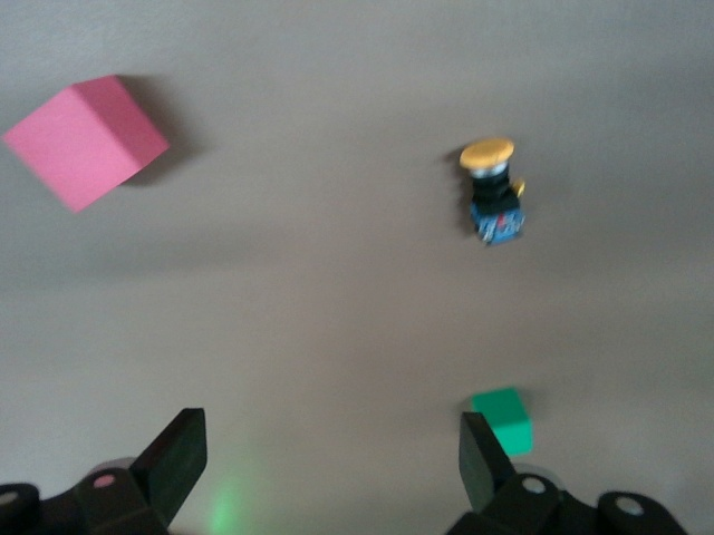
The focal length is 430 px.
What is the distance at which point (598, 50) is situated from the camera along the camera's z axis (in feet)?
1.011

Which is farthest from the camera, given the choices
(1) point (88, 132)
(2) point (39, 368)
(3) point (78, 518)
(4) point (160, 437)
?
(2) point (39, 368)

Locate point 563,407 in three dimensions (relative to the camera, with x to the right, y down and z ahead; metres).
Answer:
(0.236, 0.157, 0.498)

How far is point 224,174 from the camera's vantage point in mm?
339

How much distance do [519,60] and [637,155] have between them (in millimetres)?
131

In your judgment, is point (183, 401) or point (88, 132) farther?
point (183, 401)

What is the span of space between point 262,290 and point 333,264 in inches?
2.74

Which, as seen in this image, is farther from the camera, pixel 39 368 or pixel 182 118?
pixel 39 368

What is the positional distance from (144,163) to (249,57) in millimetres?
102

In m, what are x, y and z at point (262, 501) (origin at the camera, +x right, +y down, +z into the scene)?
(-0.128, 0.299, 0.561)

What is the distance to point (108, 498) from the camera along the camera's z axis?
0.099m

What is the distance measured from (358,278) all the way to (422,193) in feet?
0.314

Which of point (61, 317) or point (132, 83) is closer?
point (132, 83)

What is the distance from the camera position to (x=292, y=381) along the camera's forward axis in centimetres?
45.5

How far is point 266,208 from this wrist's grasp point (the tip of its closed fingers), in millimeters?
233

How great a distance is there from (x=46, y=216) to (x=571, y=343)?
1.644 feet

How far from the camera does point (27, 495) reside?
0.100 m

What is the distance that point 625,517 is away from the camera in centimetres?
9.1

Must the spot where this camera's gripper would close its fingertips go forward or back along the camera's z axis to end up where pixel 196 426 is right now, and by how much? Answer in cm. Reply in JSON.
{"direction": "back", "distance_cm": 2.0}

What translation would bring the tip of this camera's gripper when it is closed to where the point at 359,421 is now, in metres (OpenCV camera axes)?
(0.010, 0.108, 0.328)

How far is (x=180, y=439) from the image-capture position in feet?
0.428

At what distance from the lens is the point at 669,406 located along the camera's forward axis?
1.665 feet

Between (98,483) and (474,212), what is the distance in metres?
0.304

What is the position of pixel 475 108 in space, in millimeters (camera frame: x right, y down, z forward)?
(87, -124, 325)

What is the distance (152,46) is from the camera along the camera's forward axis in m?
0.290

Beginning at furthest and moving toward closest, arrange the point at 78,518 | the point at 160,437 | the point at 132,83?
the point at 132,83 > the point at 160,437 > the point at 78,518

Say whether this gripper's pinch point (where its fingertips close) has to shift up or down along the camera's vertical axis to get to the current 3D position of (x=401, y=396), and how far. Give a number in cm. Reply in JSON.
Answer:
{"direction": "down", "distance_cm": 7.4}
